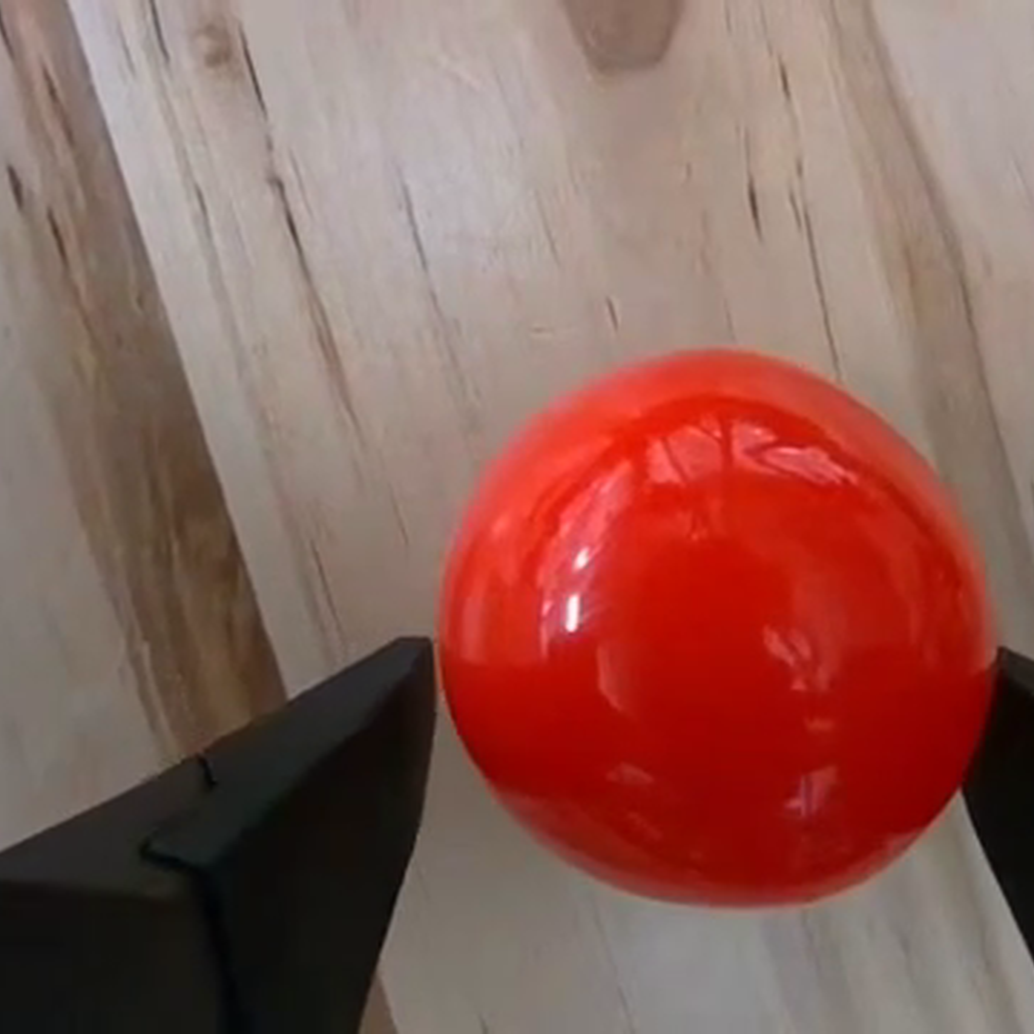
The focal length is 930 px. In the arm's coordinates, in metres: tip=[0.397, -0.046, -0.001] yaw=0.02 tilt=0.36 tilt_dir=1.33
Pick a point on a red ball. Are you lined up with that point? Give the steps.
Red ball: pixel (710, 624)
Spot straight below the gripper: (709, 687)
Error right in the picture ~ -0.006 m
Error up in the picture ~ 0.010 m
Picture right, in the arm's axes = (cos(yaw), sin(yaw)) = (cos(0.02), sin(0.02)) = (1.000, 0.020)
Picture up, in the arm's axes = (-sin(yaw), cos(yaw)) = (-0.020, 1.000)
Move = error right * picture right + error up * picture up = -0.006 * (1.000, 0.020) + 0.010 * (-0.020, 1.000) = (-0.006, 0.010) m
Target = tip + move = (0.397, -0.046) + (-0.006, 0.010) = (0.391, -0.036) m
Length of the move = sqrt((-0.006)**2 + 0.010**2) = 0.012 m
Lined up (within 0.02 m)? 0.012 < 0.02, so yes
